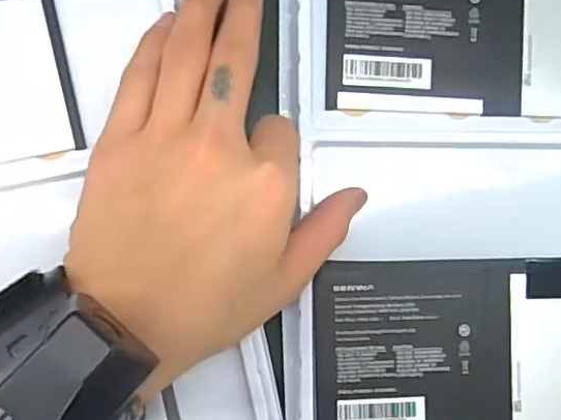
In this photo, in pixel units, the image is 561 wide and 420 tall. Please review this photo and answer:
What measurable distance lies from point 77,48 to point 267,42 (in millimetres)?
89

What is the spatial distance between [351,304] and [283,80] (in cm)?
11.5

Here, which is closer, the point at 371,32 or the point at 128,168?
the point at 128,168

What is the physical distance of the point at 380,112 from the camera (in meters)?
0.29

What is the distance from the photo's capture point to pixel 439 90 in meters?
0.29

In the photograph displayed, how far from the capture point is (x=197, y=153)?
22.2 cm

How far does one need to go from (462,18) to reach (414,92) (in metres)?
0.04

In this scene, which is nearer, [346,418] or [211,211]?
[211,211]

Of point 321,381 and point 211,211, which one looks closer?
point 211,211

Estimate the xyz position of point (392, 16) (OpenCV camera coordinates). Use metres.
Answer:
(0.055, -0.093, 0.293)

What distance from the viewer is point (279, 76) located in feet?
0.97

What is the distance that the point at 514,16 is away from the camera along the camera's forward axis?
0.30 m

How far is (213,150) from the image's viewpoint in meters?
0.22

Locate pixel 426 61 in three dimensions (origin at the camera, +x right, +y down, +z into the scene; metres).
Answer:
(0.072, -0.072, 0.293)

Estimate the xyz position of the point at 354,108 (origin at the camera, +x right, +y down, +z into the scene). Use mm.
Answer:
(36, -49, 292)

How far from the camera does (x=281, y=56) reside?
11.63 inches

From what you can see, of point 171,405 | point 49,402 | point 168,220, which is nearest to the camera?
point 49,402

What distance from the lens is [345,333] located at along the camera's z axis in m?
0.28

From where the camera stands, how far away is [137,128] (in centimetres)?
23.5

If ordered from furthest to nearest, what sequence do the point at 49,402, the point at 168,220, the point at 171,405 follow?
1. the point at 171,405
2. the point at 168,220
3. the point at 49,402

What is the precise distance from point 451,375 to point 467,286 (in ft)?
0.15

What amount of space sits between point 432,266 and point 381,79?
3.74 inches
